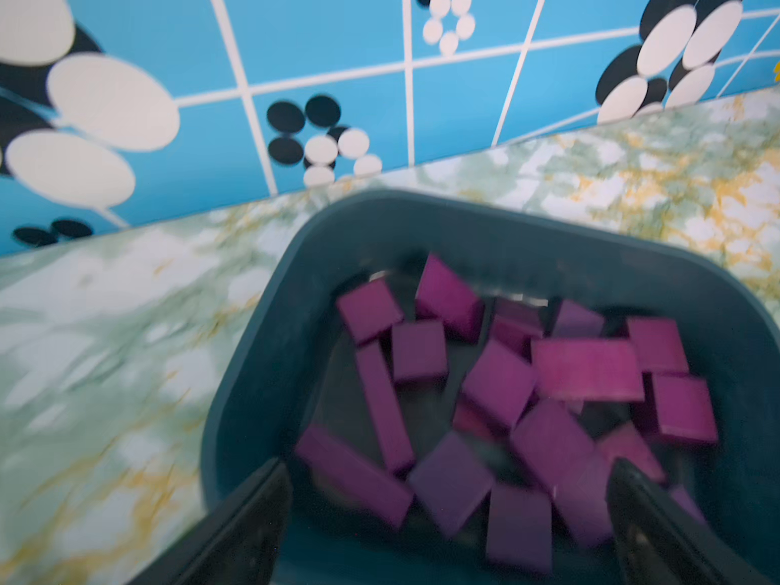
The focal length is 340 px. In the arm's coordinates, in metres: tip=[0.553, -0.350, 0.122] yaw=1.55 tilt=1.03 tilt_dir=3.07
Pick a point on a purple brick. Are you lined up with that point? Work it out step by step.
Purple brick: pixel (366, 484)
Spot straight below the gripper: (428, 488)
Offset right in the picture ≈ -0.027 m
Offset up in the picture ≈ 0.001 m
Picture right, in the arm's axes = (cos(yaw), sin(yaw)) = (cos(1.55), sin(1.55)) = (0.021, 1.000)
Picture up, in the arm's axes = (-sin(yaw), cos(yaw)) = (-1.000, 0.021)
Move = offset right · picture right + offset up · picture up = -0.027 · (0.021, 1.000) + 0.001 · (-1.000, 0.021) = (-0.002, -0.027) m
Target = tip + move = (0.553, -0.350) + (-0.002, -0.027) = (0.551, -0.377) m
Length of the move = √((-0.002)² + (-0.027)²) = 0.027 m
Lined up (within 0.02 m)? 0.027 ≥ 0.02, so no
